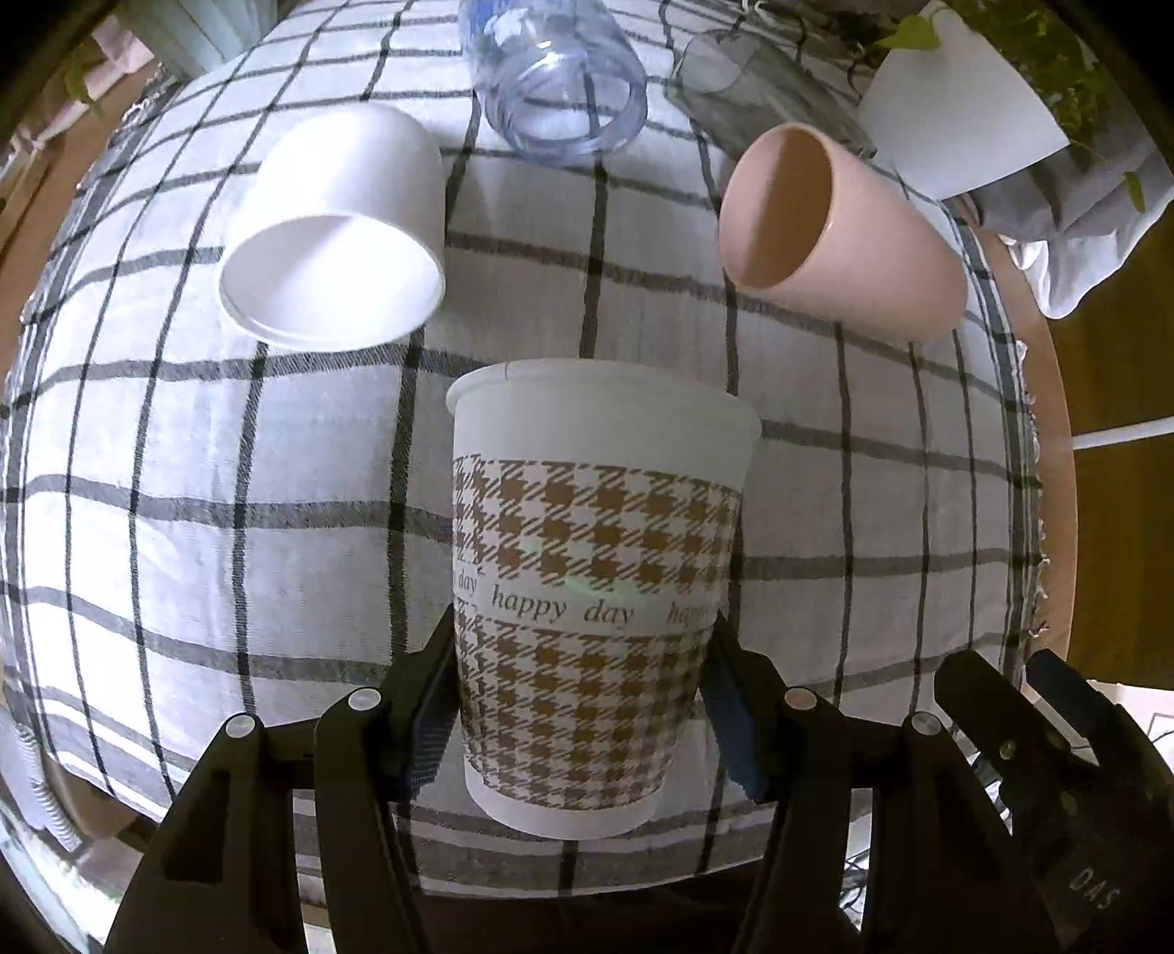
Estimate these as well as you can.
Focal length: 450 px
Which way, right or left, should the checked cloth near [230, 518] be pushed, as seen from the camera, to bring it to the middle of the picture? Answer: right
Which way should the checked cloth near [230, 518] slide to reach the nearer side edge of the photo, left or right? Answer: left
